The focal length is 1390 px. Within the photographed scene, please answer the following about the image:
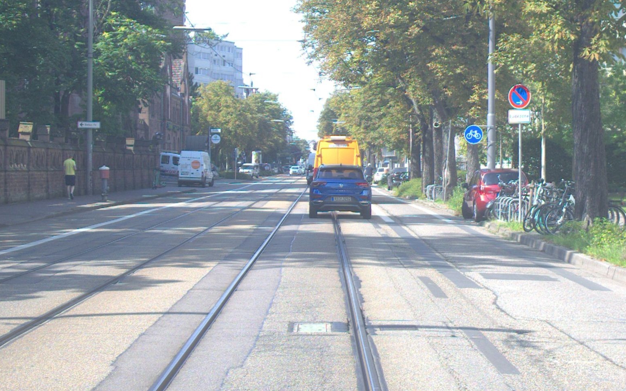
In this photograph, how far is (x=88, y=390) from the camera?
31.1 ft

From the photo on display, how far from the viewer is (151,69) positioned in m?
67.7

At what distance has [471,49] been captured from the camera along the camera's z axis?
150 feet

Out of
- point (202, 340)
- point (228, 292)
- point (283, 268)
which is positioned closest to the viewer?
point (202, 340)

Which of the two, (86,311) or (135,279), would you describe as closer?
(86,311)

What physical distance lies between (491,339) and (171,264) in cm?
920

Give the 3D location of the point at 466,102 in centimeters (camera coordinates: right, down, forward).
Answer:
(572, -346, 5176)

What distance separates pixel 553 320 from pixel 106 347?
4.87 metres

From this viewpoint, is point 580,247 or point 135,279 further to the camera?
point 580,247

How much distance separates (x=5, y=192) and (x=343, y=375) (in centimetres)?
3658

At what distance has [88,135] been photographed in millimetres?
60987

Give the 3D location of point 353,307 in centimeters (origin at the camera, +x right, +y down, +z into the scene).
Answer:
(43, 120, 1494)

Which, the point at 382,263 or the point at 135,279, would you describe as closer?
the point at 135,279

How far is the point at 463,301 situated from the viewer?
1624 cm

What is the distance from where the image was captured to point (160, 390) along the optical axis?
961 cm

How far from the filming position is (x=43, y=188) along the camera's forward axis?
50.4 m

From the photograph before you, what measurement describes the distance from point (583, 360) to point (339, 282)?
23.1 feet

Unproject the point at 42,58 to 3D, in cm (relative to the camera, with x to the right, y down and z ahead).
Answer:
(-1162, -583, 5978)

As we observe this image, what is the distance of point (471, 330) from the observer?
529 inches

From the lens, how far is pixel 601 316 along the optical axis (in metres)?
14.8

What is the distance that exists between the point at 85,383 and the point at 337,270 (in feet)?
34.9

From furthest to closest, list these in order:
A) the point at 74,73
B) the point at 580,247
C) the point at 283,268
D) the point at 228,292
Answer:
the point at 74,73 → the point at 580,247 → the point at 283,268 → the point at 228,292

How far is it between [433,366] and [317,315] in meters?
3.68
